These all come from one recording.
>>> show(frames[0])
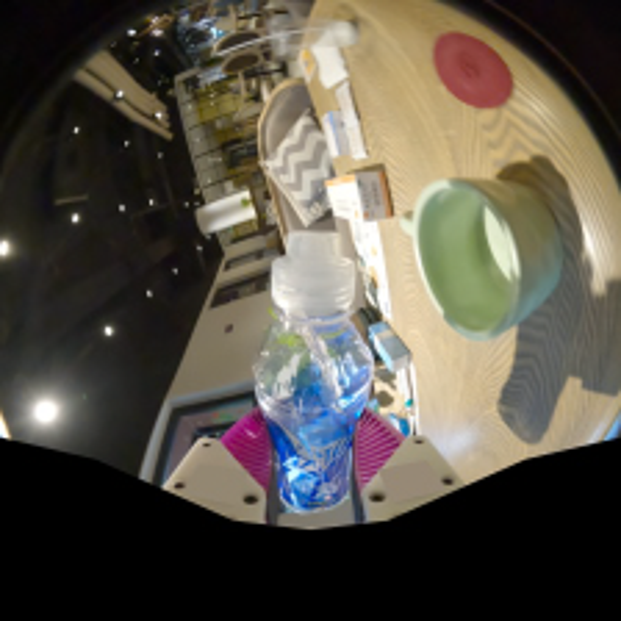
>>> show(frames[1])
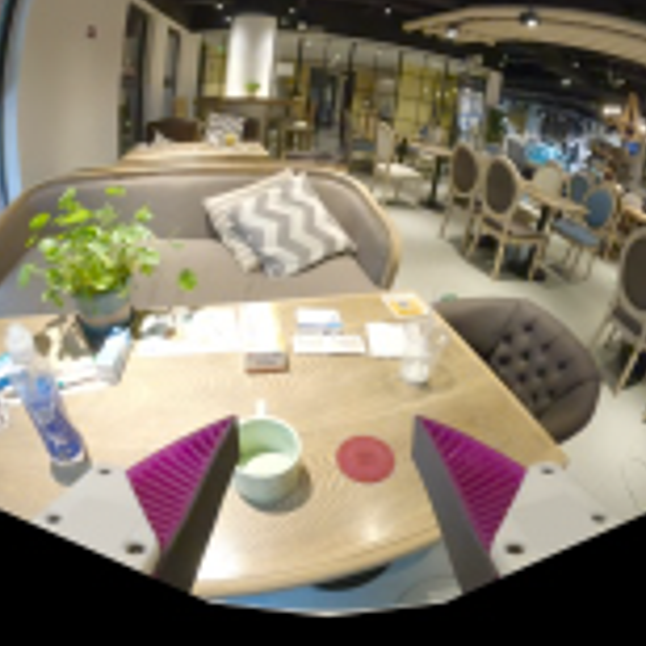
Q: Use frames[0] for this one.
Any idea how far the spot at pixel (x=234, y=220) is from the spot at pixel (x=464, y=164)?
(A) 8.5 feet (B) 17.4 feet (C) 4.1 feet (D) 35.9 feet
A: (B)
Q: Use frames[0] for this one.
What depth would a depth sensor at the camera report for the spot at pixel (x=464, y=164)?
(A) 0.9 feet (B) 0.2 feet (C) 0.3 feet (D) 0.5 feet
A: (D)
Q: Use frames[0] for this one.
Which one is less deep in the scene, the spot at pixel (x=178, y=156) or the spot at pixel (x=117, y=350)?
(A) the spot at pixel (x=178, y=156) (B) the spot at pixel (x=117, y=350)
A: (B)
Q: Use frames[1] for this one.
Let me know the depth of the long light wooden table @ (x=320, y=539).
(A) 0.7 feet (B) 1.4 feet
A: (B)
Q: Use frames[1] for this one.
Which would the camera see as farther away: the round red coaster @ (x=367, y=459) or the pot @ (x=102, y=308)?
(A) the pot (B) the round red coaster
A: (A)
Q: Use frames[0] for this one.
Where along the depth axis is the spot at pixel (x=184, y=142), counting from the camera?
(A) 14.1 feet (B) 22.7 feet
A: (A)
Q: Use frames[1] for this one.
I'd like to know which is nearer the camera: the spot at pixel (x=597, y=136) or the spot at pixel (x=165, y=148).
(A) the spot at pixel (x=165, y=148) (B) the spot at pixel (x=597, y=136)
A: (A)
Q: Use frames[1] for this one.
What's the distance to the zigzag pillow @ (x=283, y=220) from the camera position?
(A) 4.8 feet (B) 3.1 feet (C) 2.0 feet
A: (A)
